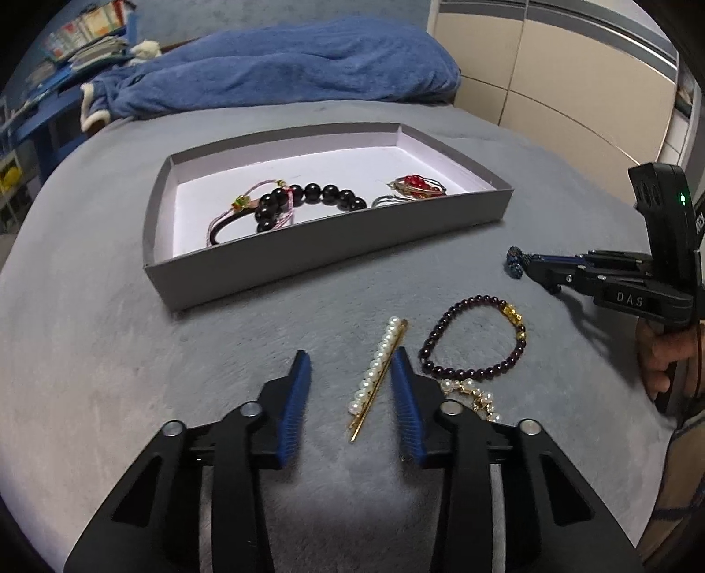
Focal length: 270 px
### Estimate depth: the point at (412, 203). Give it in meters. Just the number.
0.158

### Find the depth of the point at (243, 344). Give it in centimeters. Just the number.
12.3

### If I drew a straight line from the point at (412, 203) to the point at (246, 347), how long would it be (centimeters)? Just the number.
12.5

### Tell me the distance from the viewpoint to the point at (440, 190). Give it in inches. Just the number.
9.4

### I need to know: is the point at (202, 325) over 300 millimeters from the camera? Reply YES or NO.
NO

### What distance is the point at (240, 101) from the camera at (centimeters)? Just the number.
64.1

